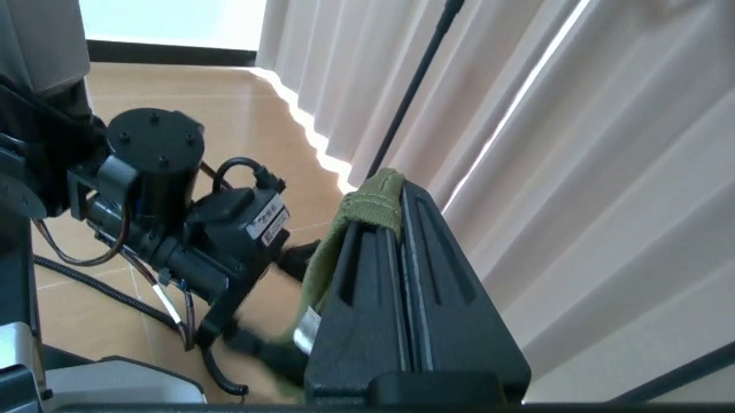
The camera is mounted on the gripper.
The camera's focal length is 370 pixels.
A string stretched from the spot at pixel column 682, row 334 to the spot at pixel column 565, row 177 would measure 36.3 cm.
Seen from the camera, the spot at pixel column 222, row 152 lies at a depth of 142.9 cm.
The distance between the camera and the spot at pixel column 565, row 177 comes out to 79.0 cm.
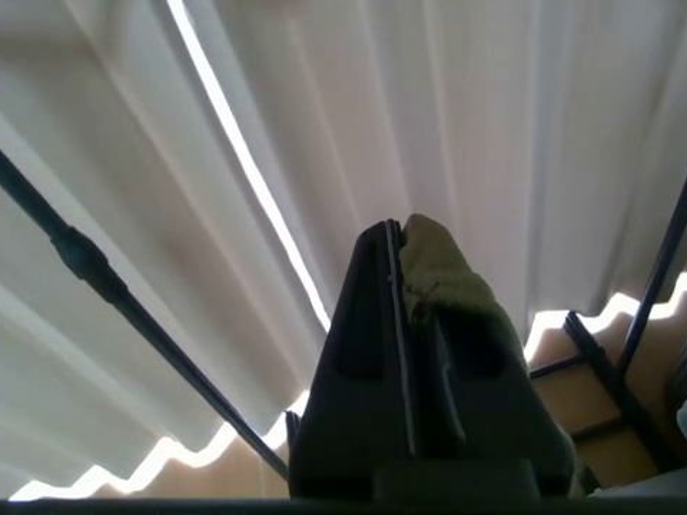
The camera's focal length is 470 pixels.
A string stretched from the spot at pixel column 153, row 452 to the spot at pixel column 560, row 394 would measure 102.0 cm.
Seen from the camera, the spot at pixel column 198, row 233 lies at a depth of 77.1 cm.
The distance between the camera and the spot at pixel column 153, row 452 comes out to 122.2 cm.
